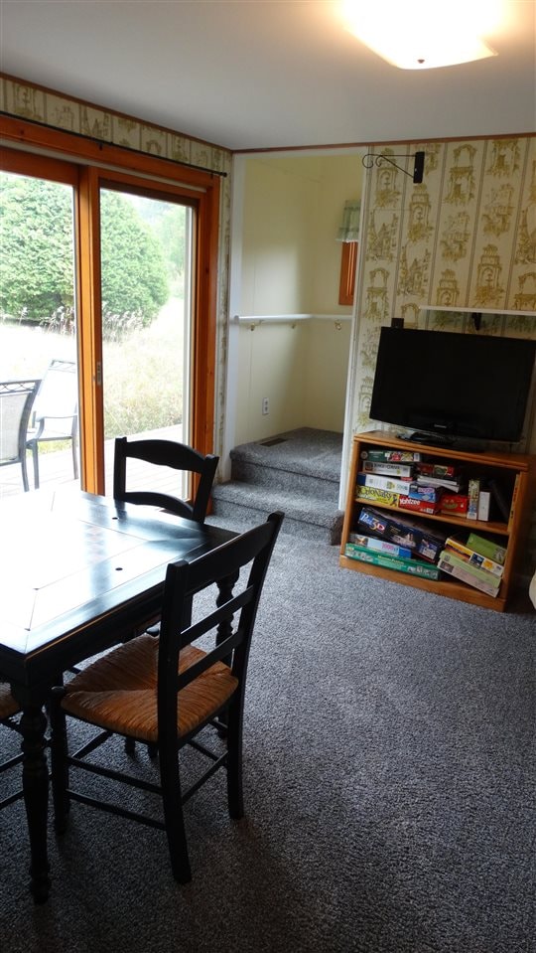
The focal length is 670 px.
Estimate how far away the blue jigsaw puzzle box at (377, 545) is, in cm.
378.9
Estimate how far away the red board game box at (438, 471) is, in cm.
361.1
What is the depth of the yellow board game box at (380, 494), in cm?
379.3
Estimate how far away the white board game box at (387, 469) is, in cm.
374.2
